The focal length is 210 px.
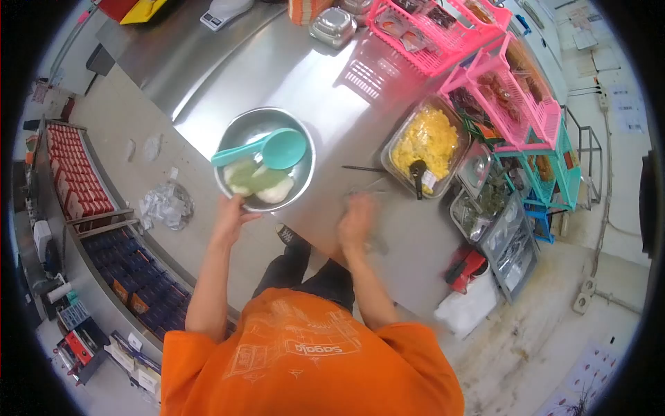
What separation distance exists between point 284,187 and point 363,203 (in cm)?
21.2

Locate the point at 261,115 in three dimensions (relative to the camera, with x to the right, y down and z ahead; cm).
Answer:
(-16.5, -20.2, 42.6)

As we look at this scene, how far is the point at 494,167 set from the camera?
57.9 cm

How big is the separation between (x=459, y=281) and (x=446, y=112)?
575 mm

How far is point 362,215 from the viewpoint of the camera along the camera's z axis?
539mm

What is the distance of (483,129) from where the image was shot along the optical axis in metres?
0.518

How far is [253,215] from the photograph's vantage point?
1.357 feet

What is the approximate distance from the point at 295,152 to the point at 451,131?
482 millimetres

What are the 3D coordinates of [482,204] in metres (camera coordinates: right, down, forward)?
(0.517, -0.005, 0.613)

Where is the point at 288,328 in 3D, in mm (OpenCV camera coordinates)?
(-77, 201, 299)

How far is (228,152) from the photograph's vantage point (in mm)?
385

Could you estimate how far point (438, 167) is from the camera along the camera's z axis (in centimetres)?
56.0

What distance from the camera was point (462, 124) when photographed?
1.792 feet

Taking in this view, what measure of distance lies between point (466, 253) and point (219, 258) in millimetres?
778

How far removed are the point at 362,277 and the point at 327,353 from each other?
0.757ft

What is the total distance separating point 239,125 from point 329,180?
3.690 ft

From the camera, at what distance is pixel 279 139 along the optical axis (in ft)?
1.289

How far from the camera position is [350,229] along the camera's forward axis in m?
0.535
